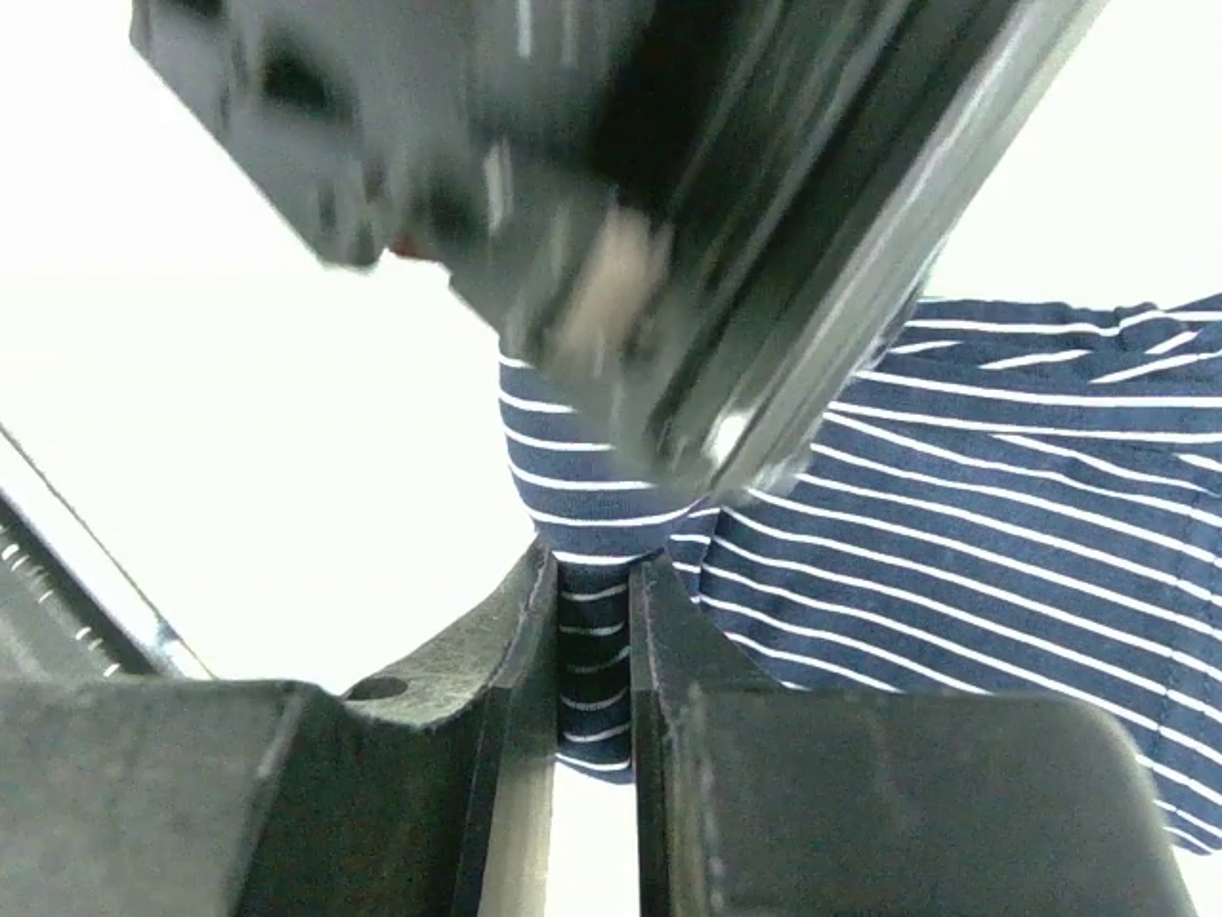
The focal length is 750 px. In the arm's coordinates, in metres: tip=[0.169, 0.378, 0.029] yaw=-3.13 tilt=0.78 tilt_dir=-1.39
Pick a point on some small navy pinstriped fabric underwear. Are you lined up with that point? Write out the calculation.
Small navy pinstriped fabric underwear: at (999, 524)
Where the gripper would land if it went straight down: (616, 528)
Offset right in the picture ~ 0.078 m
Offset up in the picture ~ 0.005 m
Picture right, in the arm's axes = (cos(yaw), sin(yaw)) = (cos(-3.13), sin(-3.13)) = (-1.000, -0.012)
Picture up, in the arm's axes = (-sin(yaw), cos(yaw)) = (0.012, -1.000)
Move = offset right * picture right + offset up * picture up = 0.078 * (-1.000, -0.012) + 0.005 * (0.012, -1.000) = (-0.078, -0.006) m
New position = tip + move = (0.169, 0.378) + (-0.078, -0.006) = (0.091, 0.372) m
Length of the move = sqrt((-0.078)**2 + (-0.006)**2) = 0.078 m
Lined up (within 0.02 m)? 0.078 >= 0.02, so no
